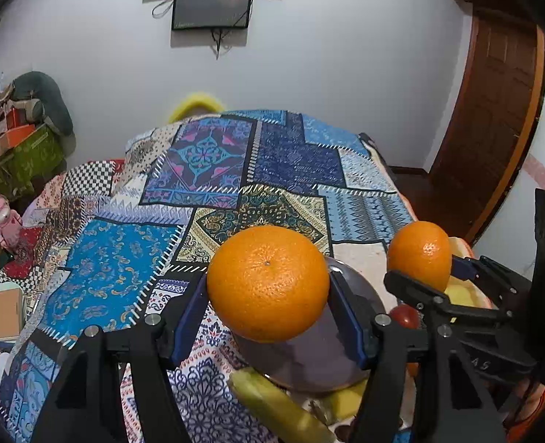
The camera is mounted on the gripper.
Prompt: The patchwork bedspread at (x=209, y=185) and point (x=396, y=377): which is further from the camera?
Response: It's the patchwork bedspread at (x=209, y=185).

Prompt: I want to know how far the purple plate at (x=315, y=358) is from the camera. Measure in inches.
Response: I'd say 8.3 in.

Prompt: Going by depth from the camera, is point (x=266, y=58) the nearer one relative to point (x=123, y=252)?
Response: no

Prompt: How far from the camera would you say point (x=259, y=171) is (inches)?
Response: Roughly 16.8 in from the viewpoint.

Prompt: What's the depth of point (x=160, y=207) in this frame (inches)?
Response: Roughly 14.9 in.

Prompt: Measure the patchwork bedspread at (x=209, y=185) to the purple plate at (x=315, y=358), straight line. Measure in inches.
Response: The distance is about 13.6 in.

